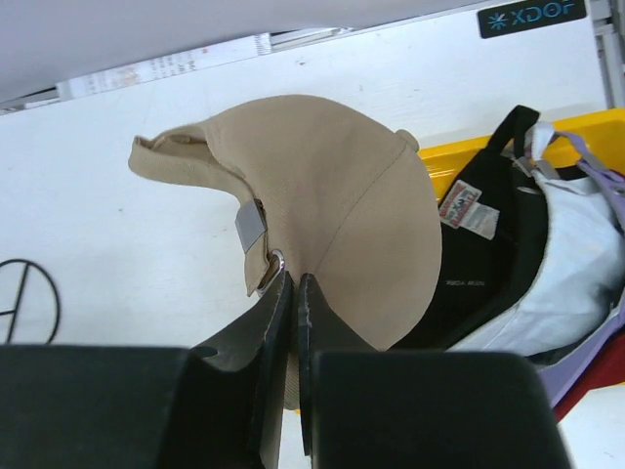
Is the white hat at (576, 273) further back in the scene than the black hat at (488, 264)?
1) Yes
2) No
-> 2
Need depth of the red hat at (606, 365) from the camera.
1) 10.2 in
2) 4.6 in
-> 1
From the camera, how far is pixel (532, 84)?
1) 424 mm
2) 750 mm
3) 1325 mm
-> 1
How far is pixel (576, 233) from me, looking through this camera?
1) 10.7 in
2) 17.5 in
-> 1
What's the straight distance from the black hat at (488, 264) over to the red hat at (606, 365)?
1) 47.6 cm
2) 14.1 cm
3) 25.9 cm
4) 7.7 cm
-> 2
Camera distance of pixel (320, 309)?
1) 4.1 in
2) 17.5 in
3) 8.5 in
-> 1
